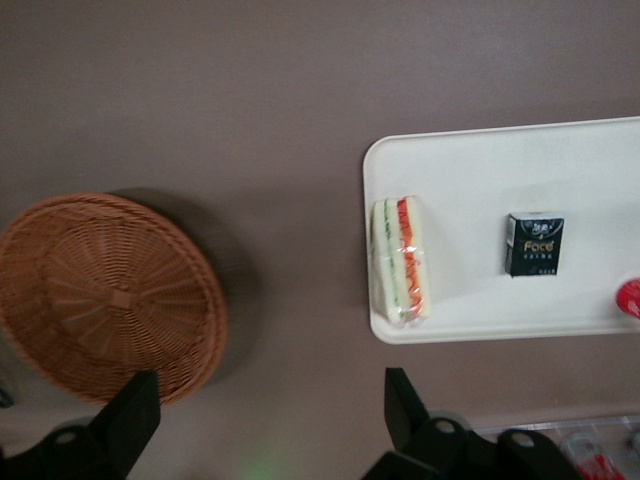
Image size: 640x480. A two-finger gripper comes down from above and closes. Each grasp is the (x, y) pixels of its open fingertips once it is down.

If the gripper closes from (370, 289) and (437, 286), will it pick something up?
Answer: Yes

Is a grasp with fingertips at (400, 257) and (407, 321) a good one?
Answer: No

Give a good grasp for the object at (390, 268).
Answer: [[367, 274], [441, 277]]

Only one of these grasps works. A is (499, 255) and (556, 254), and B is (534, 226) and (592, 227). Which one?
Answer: A

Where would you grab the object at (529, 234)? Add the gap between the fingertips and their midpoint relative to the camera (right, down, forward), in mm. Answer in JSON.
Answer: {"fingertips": [[494, 231], [568, 220]], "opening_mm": 86, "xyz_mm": [248, -22, 458]}

